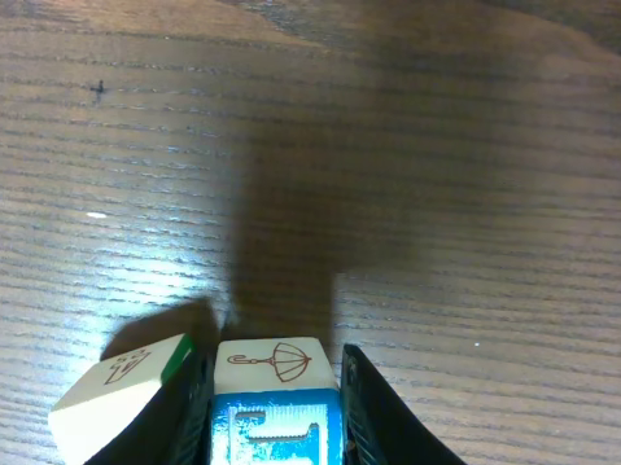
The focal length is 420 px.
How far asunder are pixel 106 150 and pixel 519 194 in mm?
117

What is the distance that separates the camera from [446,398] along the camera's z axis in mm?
131

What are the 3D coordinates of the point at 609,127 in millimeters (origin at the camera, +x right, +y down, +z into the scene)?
(81, -29, 122)

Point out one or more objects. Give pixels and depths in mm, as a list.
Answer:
- umbrella block [270, 367]: 100 mm
- green-edged block [123, 386]: 101 mm
- desk [442, 156]: 120 mm

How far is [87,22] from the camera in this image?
0.357ft

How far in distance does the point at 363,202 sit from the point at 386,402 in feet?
0.206

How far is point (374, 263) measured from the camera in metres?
0.123

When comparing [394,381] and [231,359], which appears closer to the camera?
[231,359]

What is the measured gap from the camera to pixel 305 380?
92 mm

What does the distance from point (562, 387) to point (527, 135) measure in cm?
7.5

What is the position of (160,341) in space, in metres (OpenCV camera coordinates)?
(-0.045, 0.032, 0.121)

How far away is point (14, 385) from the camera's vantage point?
0.122 m

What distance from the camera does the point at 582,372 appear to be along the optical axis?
0.132 meters

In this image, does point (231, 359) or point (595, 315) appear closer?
point (231, 359)

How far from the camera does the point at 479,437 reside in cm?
13.3

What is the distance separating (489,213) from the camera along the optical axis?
12.3 cm

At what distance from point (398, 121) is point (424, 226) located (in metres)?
0.030
